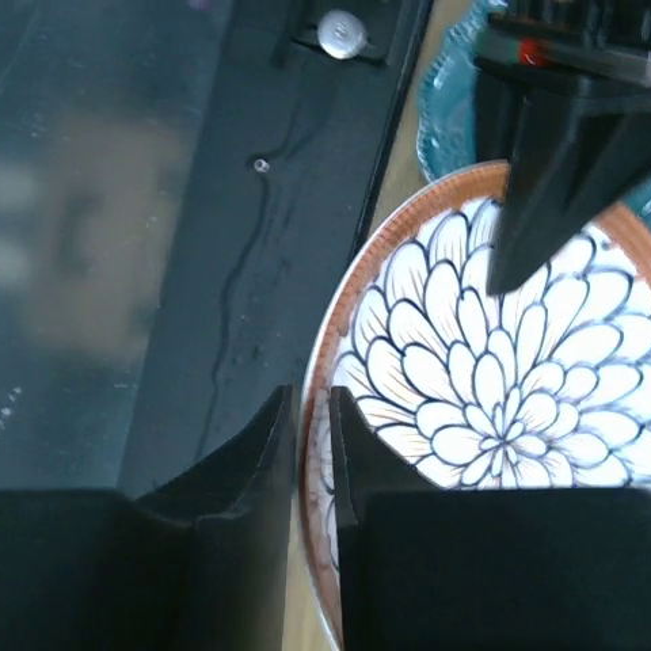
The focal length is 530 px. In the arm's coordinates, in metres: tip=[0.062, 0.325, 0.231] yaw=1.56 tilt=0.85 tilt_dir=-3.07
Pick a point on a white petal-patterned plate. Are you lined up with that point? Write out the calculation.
White petal-patterned plate: at (577, 379)
Spot straight below the gripper: (317, 393)
Offset right in the image ≈ 0.099 m
Offset up in the image ≈ -0.005 m (measured in the arm's xy plane; from this camera angle, the point appears above the landing spot)
Image right, in the arm's axes = (cos(yaw), sin(yaw)) = (cos(1.56), sin(1.56)) = (0.011, 1.000)
Image up, in the arm's axes = (-sin(yaw), cos(yaw)) = (-1.000, 0.011)
Move = offset right × image right + offset up × image up = 0.099 × (0.011, 1.000) + (-0.005) × (-1.000, 0.011) = (0.006, 0.099) m
Goal = tip + move = (0.062, 0.325) + (0.006, 0.099) = (0.068, 0.424) m
Length of the move = √(0.006² + 0.099²) = 0.099 m
Lined up (within 0.02 m)? 0.099 ≥ 0.02, so no
